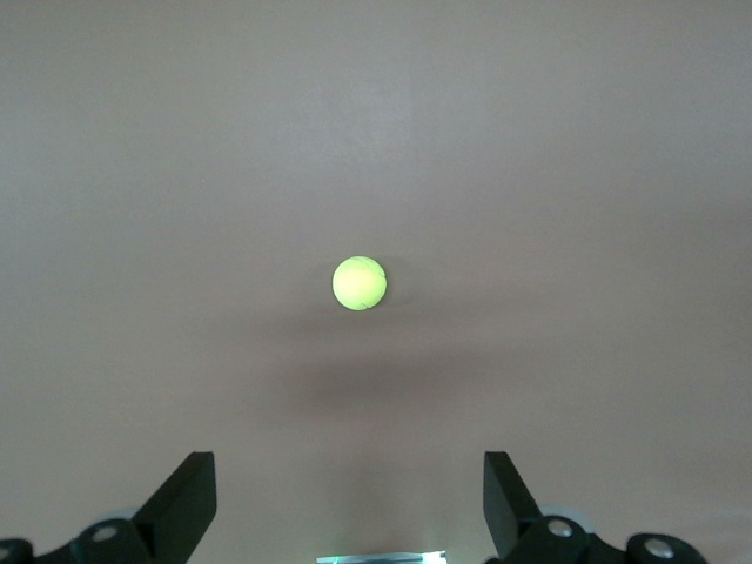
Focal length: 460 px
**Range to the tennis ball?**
21.3 inches

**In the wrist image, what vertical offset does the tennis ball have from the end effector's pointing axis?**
up: 1.4 inches

